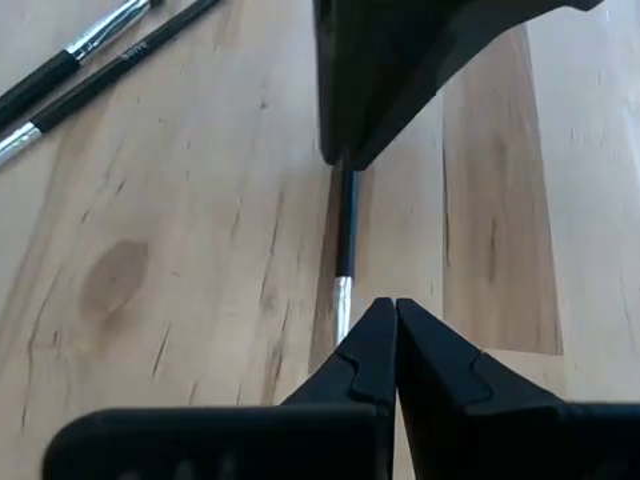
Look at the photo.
> The surface at x=370, y=322 further away than the silver ferrule @ x=340, y=288?
no
> Between the silver ferrule @ x=340, y=288 and the surface at x=630, y=111, what's the distance? Tell me briefly.
About 0.162 m, straight-line.
> Answer this for the image: the surface at x=427, y=116 closer to the camera than the surface at x=154, y=402?
no
> Determine the distance from the surface at x=358, y=111 to the surface at x=154, y=402. Tell me briefly.
Somewhere around 0.103 m.
